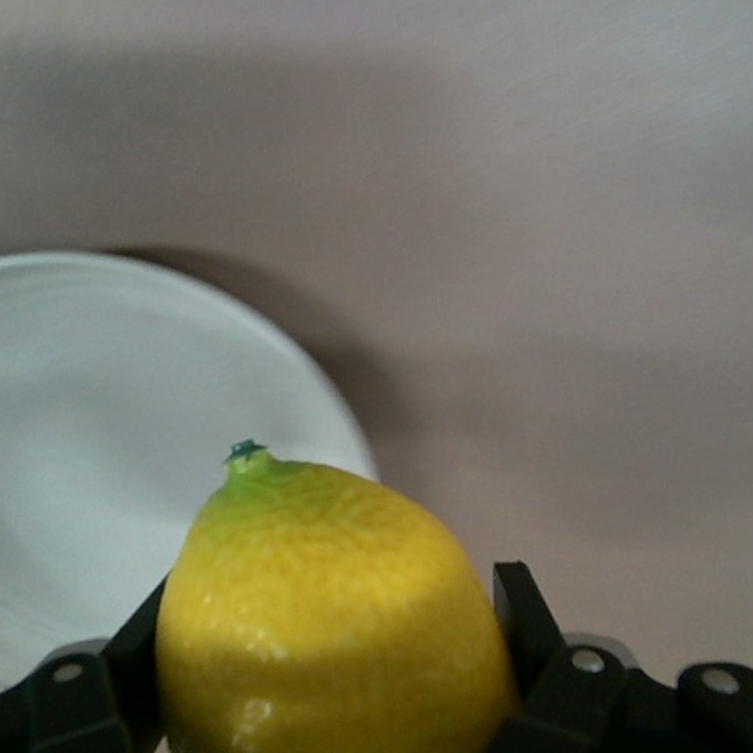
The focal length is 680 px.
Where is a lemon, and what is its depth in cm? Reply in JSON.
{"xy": [327, 621], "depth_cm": 10.1}
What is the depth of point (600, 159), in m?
0.206
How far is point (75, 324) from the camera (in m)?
0.214
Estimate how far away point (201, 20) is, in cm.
19.3
